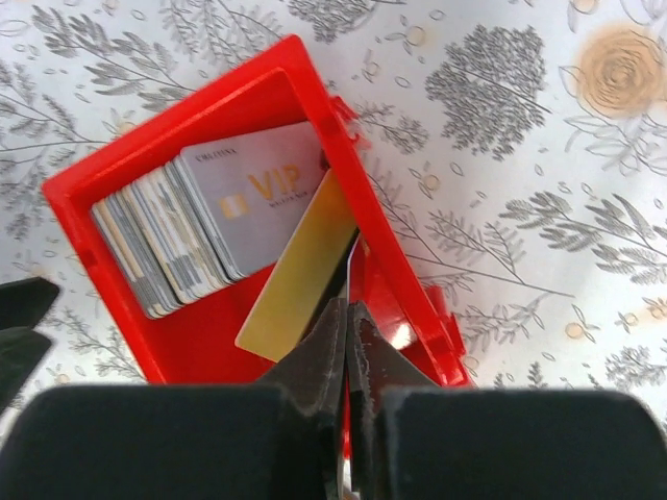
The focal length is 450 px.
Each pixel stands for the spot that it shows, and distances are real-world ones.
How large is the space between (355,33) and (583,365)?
0.679 ft

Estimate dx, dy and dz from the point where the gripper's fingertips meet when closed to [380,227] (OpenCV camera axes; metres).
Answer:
(0.012, -0.028, 0.011)

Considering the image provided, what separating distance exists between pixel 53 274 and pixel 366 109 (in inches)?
8.36

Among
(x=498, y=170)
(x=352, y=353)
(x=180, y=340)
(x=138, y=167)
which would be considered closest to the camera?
(x=352, y=353)

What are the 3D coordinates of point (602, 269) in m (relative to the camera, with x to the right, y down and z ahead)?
(0.136, 0.010, 0.221)

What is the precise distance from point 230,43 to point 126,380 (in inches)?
8.20

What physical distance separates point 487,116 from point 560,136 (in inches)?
1.44

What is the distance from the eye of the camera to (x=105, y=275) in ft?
0.600

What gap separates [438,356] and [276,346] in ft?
0.200

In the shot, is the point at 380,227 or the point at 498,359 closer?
the point at 380,227

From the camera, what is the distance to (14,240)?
0.280m

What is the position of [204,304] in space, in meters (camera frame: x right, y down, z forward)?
(-0.064, 0.027, 0.228)

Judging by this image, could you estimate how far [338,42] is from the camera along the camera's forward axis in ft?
0.745

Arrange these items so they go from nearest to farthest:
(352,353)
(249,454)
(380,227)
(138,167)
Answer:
1. (249,454)
2. (352,353)
3. (380,227)
4. (138,167)

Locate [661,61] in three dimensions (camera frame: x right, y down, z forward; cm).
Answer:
(15.2, -8.7, 20.2)

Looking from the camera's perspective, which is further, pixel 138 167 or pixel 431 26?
pixel 431 26

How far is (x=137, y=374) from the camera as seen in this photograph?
28.0 centimetres

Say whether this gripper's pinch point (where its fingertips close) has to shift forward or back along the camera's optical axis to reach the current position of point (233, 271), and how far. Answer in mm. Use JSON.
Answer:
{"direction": "forward", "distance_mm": 27}

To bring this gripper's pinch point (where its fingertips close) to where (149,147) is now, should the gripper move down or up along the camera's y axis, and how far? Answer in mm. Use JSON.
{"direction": "up", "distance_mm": 58}

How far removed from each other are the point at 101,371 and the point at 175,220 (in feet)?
0.529

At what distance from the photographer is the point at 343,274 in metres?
0.185

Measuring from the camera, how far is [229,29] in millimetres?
236

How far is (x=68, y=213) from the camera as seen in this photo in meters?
0.180

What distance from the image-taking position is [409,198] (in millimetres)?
233

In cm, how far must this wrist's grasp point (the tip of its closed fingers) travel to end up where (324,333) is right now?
4.0

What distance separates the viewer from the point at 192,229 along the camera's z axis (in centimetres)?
17.7

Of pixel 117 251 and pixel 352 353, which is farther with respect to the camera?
pixel 117 251
